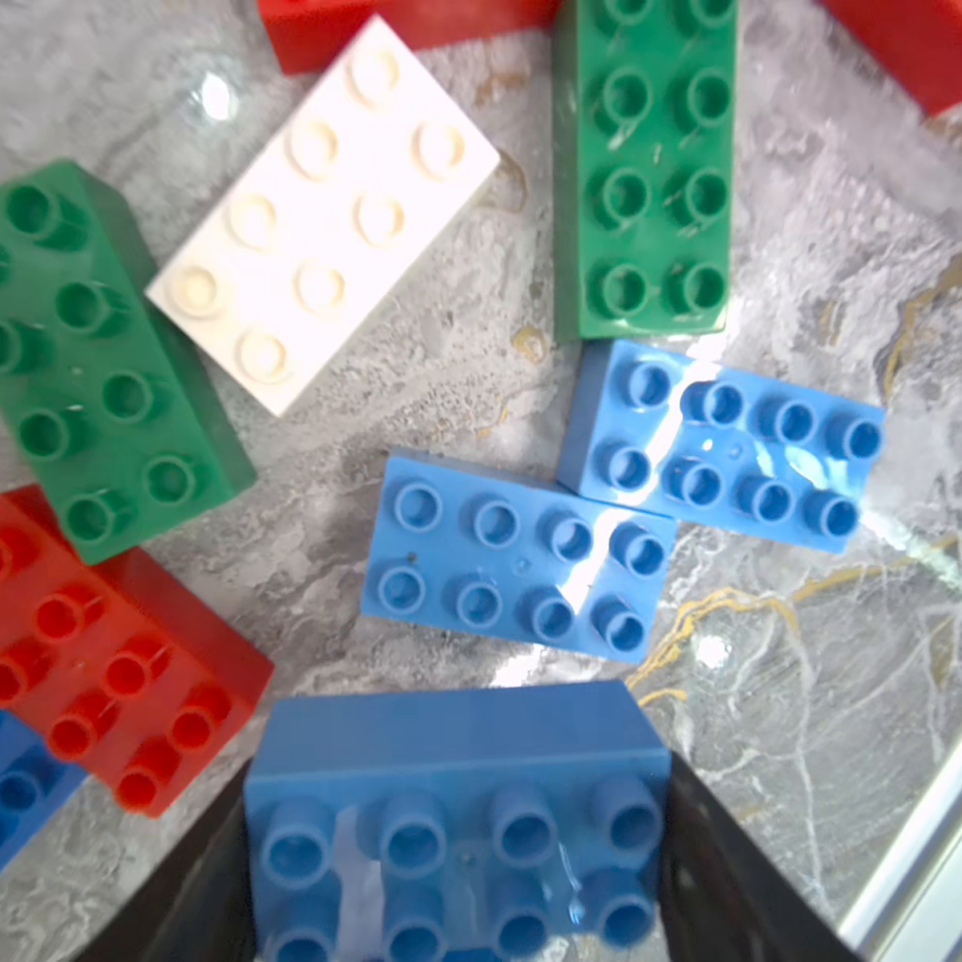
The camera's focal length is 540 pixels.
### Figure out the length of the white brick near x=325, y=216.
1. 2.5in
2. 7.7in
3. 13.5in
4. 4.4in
1.

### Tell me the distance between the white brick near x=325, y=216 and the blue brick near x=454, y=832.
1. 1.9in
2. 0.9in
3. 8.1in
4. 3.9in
4.

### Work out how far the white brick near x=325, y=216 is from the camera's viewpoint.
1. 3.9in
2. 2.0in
1.

